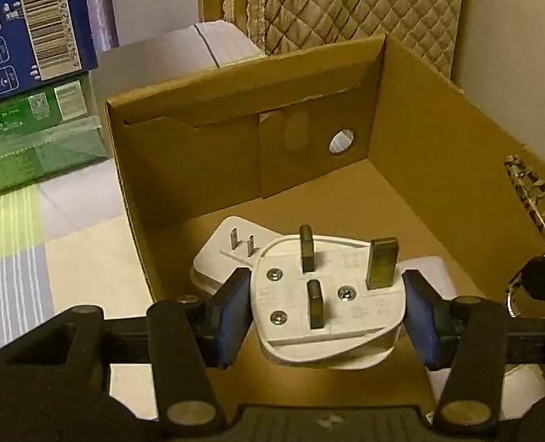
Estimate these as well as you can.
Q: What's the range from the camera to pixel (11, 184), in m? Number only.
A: 0.387
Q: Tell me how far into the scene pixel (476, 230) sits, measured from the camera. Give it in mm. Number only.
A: 311
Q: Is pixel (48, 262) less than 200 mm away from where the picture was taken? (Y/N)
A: N
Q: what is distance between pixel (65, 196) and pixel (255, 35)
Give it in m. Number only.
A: 0.328
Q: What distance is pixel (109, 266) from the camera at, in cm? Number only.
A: 35.0
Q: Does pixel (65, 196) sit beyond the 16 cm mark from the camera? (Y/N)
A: Y
